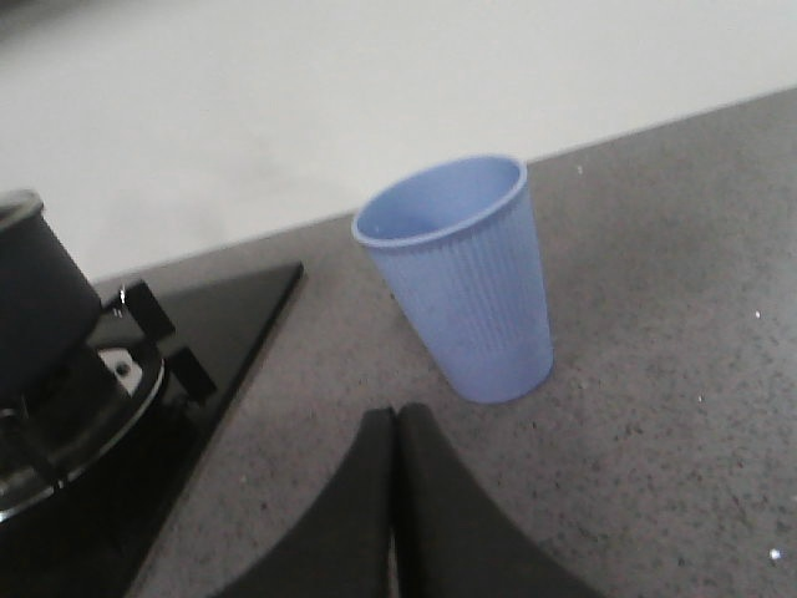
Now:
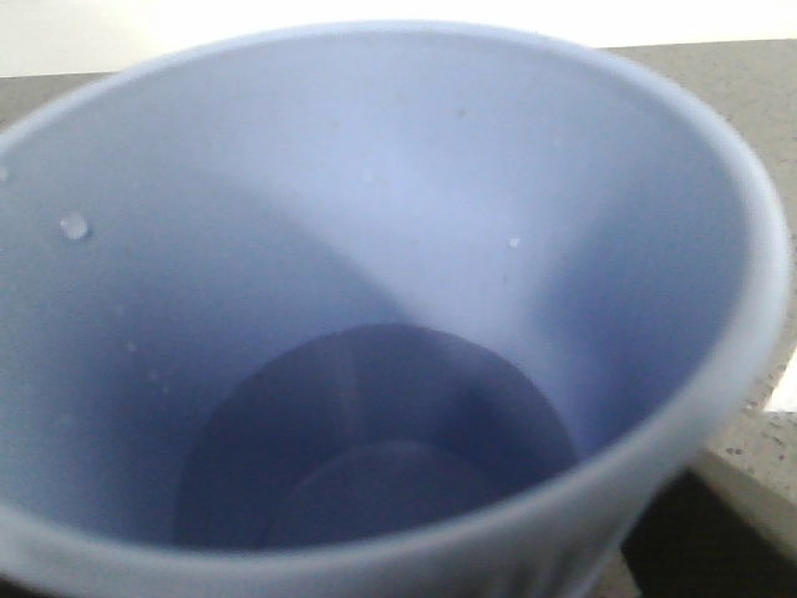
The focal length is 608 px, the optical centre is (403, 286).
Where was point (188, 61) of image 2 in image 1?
[401, 180]
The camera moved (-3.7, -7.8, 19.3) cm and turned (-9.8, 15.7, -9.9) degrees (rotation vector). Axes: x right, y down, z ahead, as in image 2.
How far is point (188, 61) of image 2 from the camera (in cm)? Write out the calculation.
Same point in image 1: (401, 180)
Lens distortion: small
Corrected for the turn = (401, 180) rotated by (9.8, -15.7, 9.9) degrees = (256, 48)
Parallax in x = 256 - 188 = 68 px
Pixels from centre = 256 - 403 = -147 px
Depth = (focal length · move right - pixels from centre · move ahead) / parallax = (608 · (-3.7) - (-147) · 19.3) / 68 = (-2249.6 - (-2837.1)) / 68 = 587.5 / 68 = 8.6 cm
